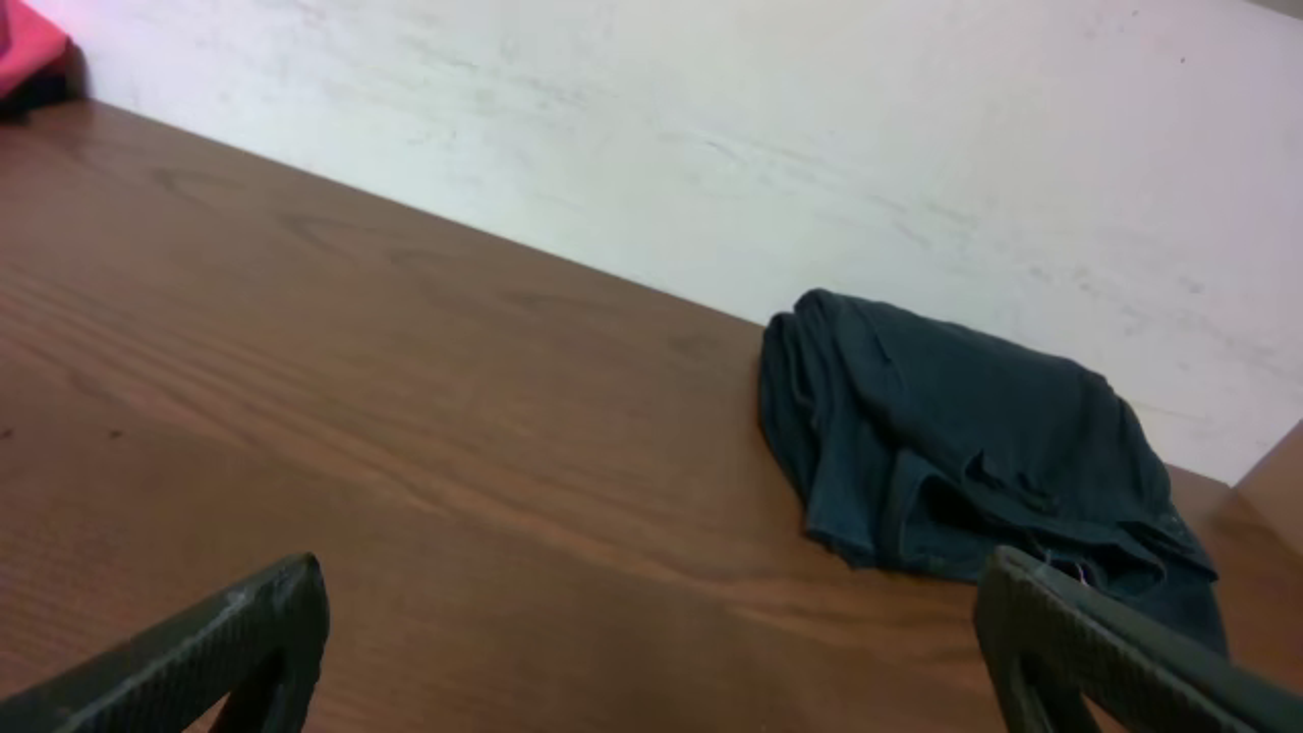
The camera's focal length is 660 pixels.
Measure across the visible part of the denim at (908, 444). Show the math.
Real size: about 29.0 cm
Opposite edges: (759, 409), (1171, 506)
Size in pixels = sqrt((1171 - 759)^2 + (506 - 409)^2) = 423 px
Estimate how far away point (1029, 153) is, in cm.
52.7
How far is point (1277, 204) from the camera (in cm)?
51.9
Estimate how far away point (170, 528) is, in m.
0.27
